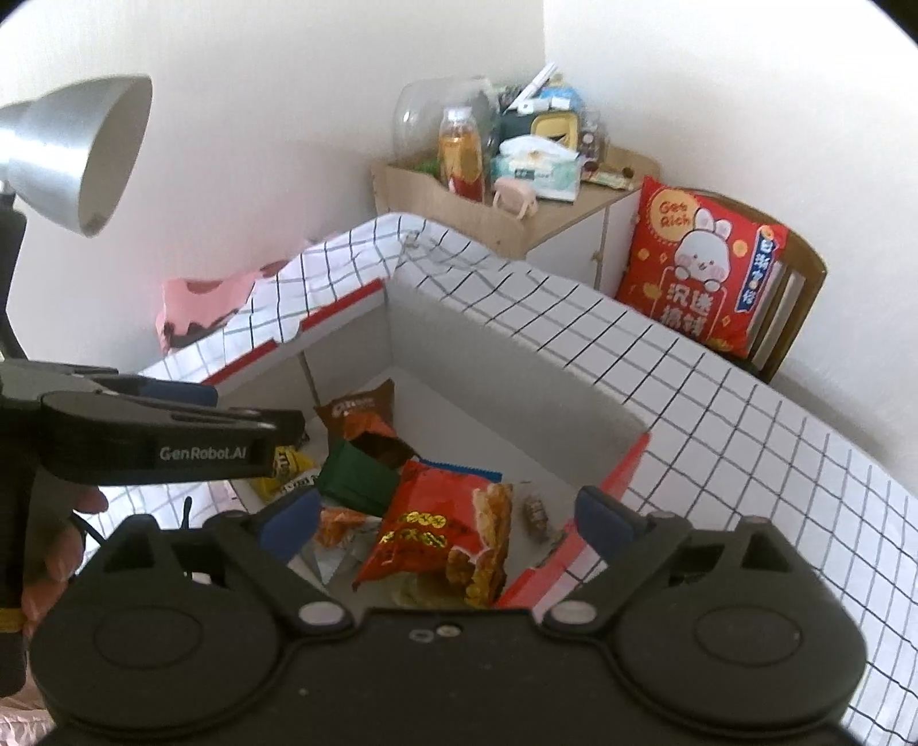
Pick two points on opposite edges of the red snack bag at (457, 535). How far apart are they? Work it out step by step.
True size ≈ 7.7 cm
Endpoints: (382, 523), (508, 544)
Size in pixels = √((508 - 382)² + (544 - 523)²) = 128 px
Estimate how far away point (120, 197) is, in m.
0.272
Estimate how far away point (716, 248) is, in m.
0.752
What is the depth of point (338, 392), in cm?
41.8
